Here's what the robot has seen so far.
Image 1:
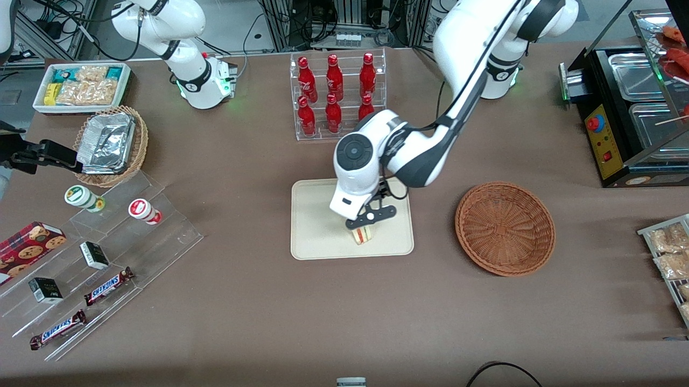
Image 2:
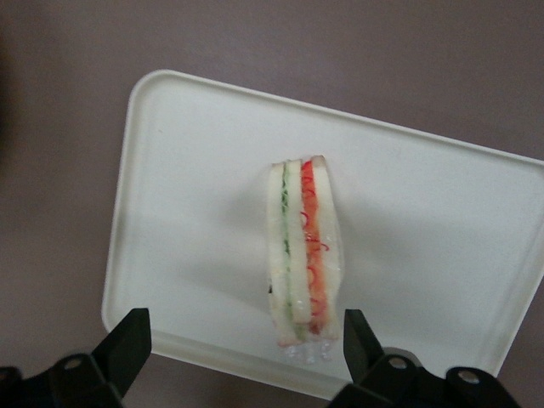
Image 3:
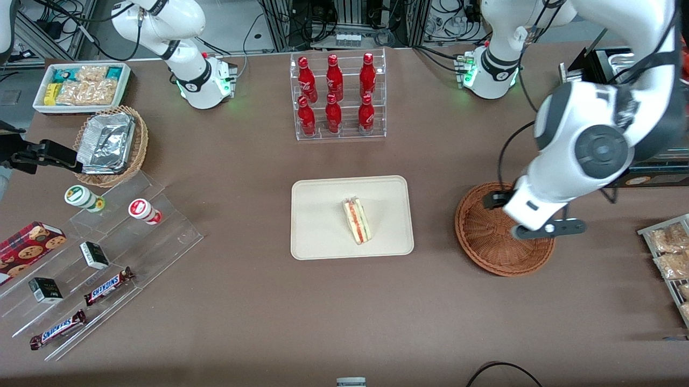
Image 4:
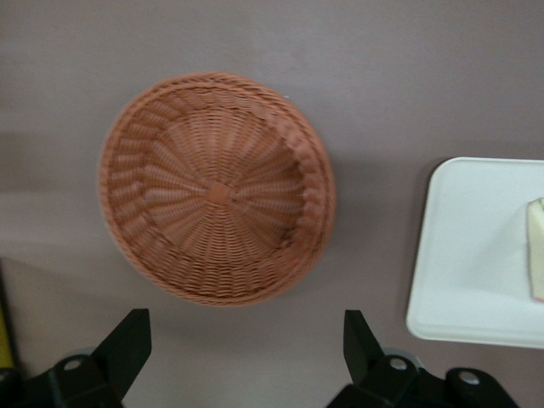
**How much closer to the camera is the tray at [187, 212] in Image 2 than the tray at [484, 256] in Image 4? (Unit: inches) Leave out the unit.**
5.4

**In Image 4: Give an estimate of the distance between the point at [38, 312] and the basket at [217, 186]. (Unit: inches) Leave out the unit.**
15.4

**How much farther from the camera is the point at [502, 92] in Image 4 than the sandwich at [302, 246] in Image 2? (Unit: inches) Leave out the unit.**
6.0

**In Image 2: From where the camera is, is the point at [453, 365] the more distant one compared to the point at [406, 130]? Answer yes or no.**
yes

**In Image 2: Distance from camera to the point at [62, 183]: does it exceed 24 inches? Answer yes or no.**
no

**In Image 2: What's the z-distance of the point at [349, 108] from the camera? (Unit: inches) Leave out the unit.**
10.9

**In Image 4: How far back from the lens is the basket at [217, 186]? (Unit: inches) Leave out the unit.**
17.2

